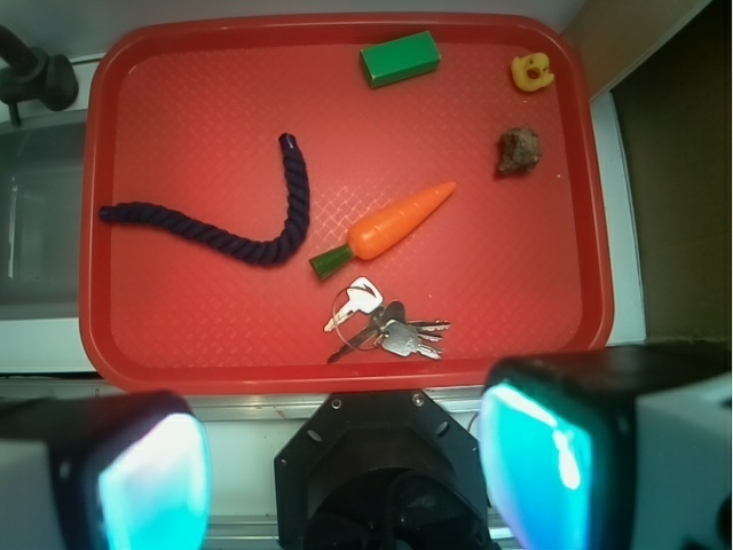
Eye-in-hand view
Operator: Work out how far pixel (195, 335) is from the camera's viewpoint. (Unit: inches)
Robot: about 11.5 inches
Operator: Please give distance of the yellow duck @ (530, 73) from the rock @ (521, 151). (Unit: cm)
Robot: about 7.3 centimetres
